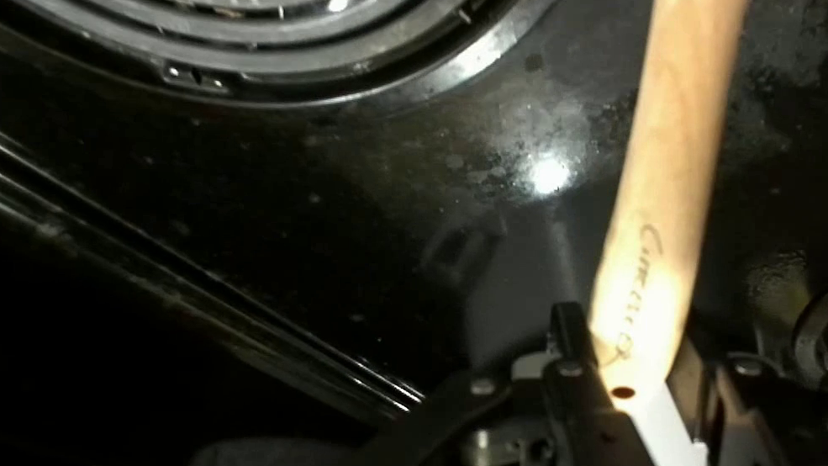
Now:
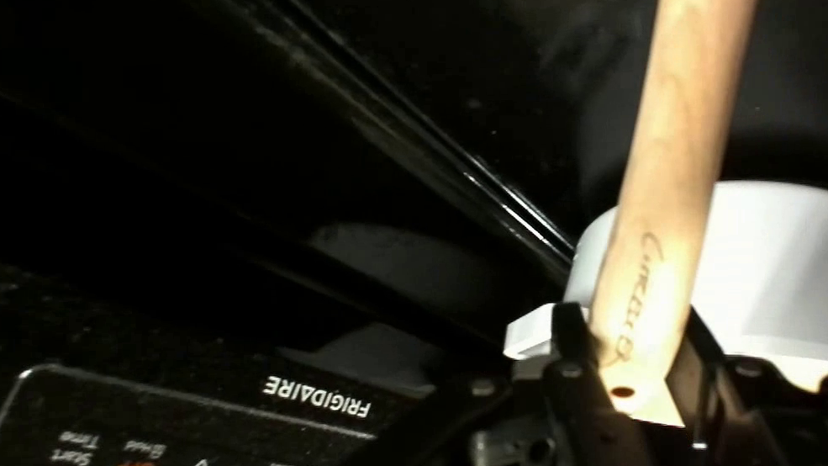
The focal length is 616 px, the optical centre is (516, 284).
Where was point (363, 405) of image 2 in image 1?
out of view
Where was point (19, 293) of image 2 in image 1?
out of view
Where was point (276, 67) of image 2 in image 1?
[148, 312]
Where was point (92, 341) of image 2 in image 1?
out of view
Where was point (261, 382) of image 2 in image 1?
out of view
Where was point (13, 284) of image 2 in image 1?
out of view
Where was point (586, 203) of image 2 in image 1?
hidden
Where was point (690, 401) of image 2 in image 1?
on the gripper
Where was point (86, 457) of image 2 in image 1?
out of view
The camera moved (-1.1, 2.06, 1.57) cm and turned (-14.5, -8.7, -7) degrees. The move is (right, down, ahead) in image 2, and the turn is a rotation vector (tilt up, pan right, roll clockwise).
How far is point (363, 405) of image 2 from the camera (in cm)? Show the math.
In image 1: out of view, so can't triangulate
Estimated depth ≈ 31.3 cm
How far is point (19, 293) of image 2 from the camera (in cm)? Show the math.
In image 1: out of view, so can't triangulate
Estimated depth ≈ 19.2 cm
